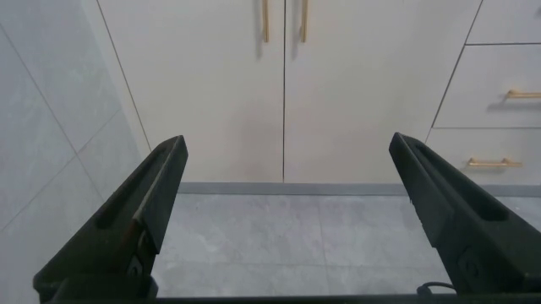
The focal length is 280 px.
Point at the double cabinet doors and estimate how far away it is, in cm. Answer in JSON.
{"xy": [219, 100], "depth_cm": 74.0}
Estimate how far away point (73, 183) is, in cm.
58.1
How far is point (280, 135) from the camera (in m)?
0.80
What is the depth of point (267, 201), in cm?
100.4
